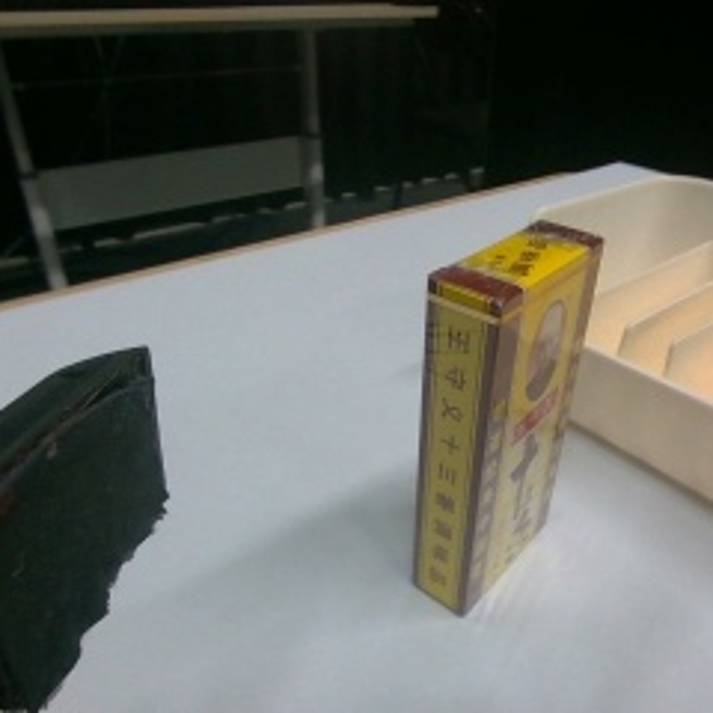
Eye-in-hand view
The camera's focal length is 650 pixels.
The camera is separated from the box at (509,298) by 165 mm.
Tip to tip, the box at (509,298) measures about 129 mm.
